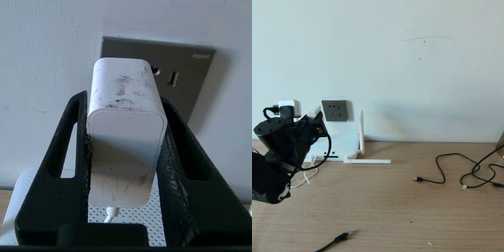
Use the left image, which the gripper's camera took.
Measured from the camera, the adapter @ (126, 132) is 9.6 cm away.
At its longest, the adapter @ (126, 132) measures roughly 7.0 cm.
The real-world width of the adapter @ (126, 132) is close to 2.8 cm.
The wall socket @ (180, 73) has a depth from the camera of 20.9 cm.
